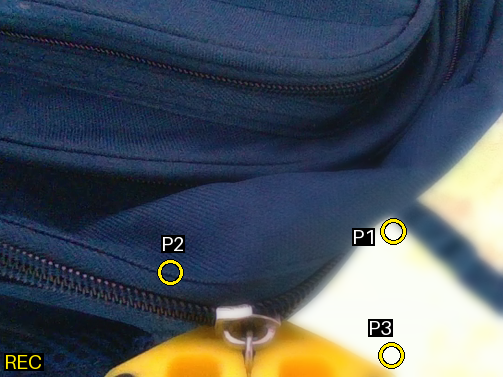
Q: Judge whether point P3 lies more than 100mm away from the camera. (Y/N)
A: Y
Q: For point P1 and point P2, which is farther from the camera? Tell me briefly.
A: Point P1.
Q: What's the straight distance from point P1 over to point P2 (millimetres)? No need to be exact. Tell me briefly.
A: Straight line: 184mm.
